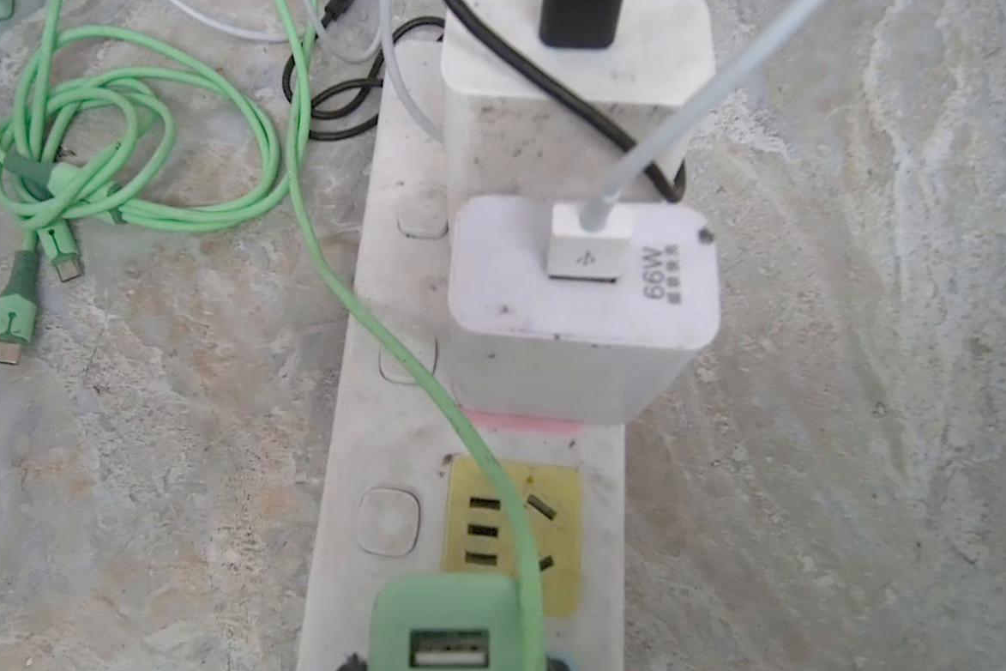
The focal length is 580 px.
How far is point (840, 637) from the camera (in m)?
0.166
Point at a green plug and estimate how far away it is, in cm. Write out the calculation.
Pixel: (16, 305)
Opposite edges: (5, 363), (27, 249)
Size in the image = sqrt((27 - 5)**2 + (363 - 249)**2) = 116 px
Physical size ~ 3.8 cm
Depth = focal length * physical size / size in the image = 580 * 3.8 / 116 = 19.0 cm
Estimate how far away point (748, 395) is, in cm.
18.7
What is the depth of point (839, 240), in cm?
20.3
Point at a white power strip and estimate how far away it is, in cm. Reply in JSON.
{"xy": [394, 448], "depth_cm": 15.2}
